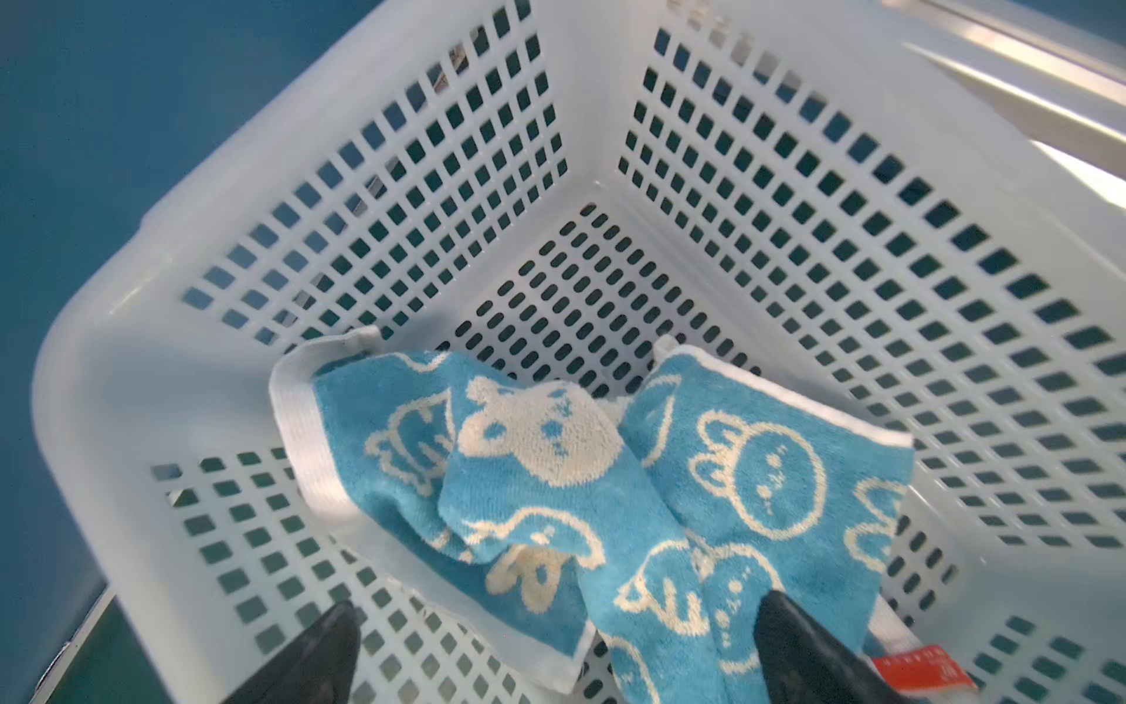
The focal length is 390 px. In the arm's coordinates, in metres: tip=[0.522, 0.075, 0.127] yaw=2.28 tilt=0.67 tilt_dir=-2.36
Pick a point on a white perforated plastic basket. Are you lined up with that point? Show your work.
White perforated plastic basket: at (792, 182)
Where the gripper would land if lowered straight down: (561, 550)
Error right in the picture ≈ 0.096 m
Error up in the picture ≈ 0.136 m
Picture right, in the arm's axes = (cos(yaw), sin(yaw)) = (cos(2.28), sin(2.28)) = (-0.651, 0.759)
Picture up, in the arm's axes = (-sin(yaw), cos(yaw)) = (-0.759, -0.651)
Move = error right × picture right + error up × picture up = 0.096 × (-0.651, 0.759) + 0.136 × (-0.759, -0.651) = (-0.166, -0.016) m
Target = tip + move = (0.522, 0.075) + (-0.166, -0.016) = (0.356, 0.059) m
Length of the move = √((-0.166)² + (-0.016)²) = 0.167 m
Lined up (within 0.02 m)? 0.167 ≥ 0.02, so no
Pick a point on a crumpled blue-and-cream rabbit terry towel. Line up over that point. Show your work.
Crumpled blue-and-cream rabbit terry towel: at (549, 487)
Where the gripper would land if lowered straight down: (561, 550)
Error right in the picture ≈ -0.005 m
Error up in the picture ≈ 0.022 m
Picture right, in the arm's axes = (cos(yaw), sin(yaw)) = (cos(2.28), sin(2.28)) = (-0.651, 0.759)
Picture up, in the arm's axes = (-sin(yaw), cos(yaw)) = (-0.759, -0.651)
Move = error right × picture right + error up × picture up = -0.005 × (-0.651, 0.759) + 0.022 × (-0.759, -0.651) = (-0.013, -0.018) m
Target = tip + move = (0.522, 0.075) + (-0.013, -0.018) = (0.509, 0.057) m
Length of the move = √((-0.013)² + (-0.018)²) = 0.022 m
Lined up before the move (within 0.02 m)? 0.022 ≥ 0.02, so no
